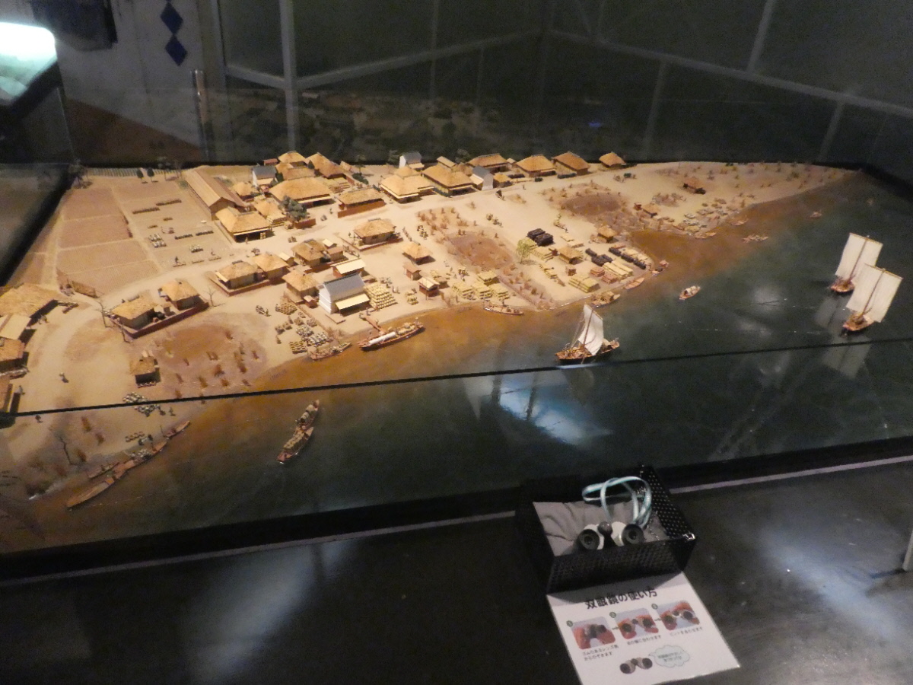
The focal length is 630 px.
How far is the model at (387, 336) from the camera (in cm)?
139.2
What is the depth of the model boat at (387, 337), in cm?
139.2
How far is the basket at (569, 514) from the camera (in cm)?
93.1
